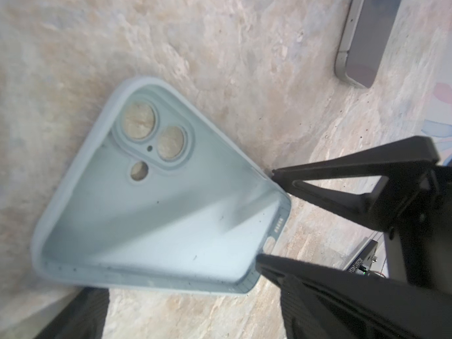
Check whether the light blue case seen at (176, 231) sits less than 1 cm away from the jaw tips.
no
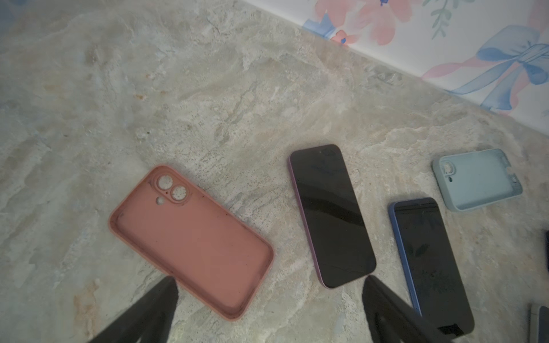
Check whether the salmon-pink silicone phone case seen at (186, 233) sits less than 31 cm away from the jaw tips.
yes
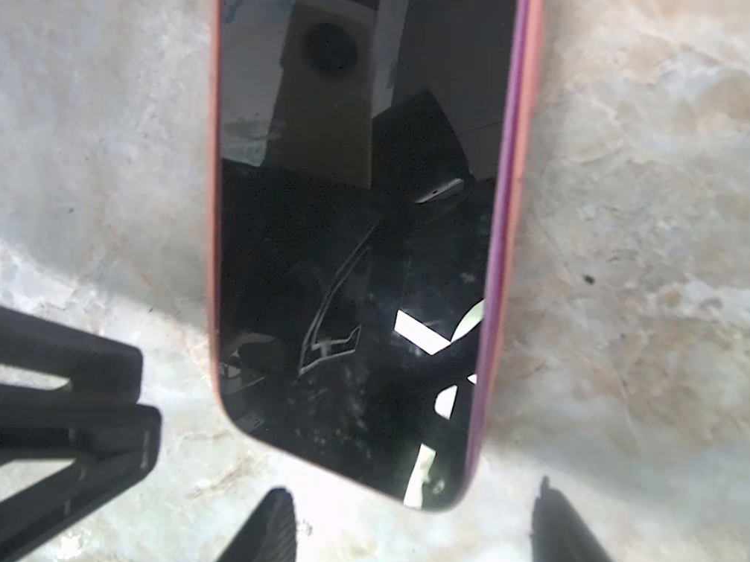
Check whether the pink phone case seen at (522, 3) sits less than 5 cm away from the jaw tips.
no
